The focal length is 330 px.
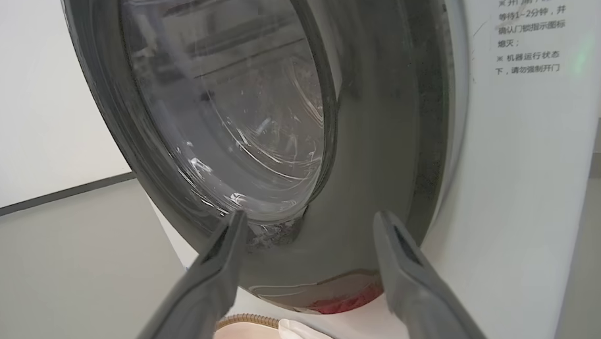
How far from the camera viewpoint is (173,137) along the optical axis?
424 millimetres

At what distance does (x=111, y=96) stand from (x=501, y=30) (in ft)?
1.369

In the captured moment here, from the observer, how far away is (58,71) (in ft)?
4.241

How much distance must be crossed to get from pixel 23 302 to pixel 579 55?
3.991 feet

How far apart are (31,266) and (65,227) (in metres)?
0.222

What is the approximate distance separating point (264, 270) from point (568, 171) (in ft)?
0.924

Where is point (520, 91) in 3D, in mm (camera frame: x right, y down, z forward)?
(108, -38, 157)

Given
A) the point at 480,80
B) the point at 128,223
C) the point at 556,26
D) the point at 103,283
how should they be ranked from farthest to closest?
1. the point at 128,223
2. the point at 103,283
3. the point at 480,80
4. the point at 556,26

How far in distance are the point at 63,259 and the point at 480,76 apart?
1.253 meters

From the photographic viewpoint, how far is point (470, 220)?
0.209 metres

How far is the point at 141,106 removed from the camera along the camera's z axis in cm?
41.1

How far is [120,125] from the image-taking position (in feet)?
1.358

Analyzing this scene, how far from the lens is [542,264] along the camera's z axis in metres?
0.189

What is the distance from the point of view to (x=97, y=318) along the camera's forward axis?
0.741m

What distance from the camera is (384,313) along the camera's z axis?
304mm

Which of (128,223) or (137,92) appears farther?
(128,223)

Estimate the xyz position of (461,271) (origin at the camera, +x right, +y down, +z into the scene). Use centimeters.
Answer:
(11.3, 7.2, 22.7)

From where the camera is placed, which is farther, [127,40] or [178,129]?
[178,129]

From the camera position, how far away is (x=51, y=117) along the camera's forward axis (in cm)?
137.1

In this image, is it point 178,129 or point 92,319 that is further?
point 92,319

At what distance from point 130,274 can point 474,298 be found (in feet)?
2.911

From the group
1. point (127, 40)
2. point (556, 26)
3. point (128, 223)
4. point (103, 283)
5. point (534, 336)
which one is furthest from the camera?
point (128, 223)

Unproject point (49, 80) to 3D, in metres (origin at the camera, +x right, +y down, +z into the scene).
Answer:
(-1.039, -0.366, 1.303)
